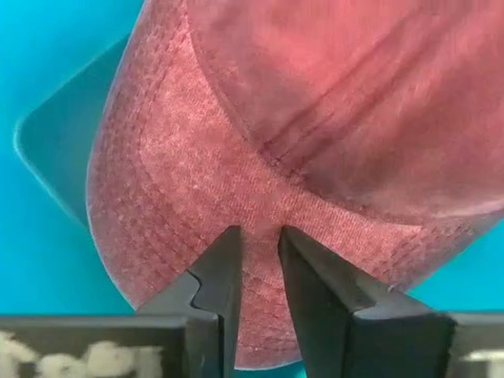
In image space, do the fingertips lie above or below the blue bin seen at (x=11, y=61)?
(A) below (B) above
A
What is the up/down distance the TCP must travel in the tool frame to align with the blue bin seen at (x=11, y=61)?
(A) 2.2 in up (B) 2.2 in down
A
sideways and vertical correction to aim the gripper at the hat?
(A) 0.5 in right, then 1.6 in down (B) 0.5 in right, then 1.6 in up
B
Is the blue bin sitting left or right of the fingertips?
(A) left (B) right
A
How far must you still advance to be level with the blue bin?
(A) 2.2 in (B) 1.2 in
A
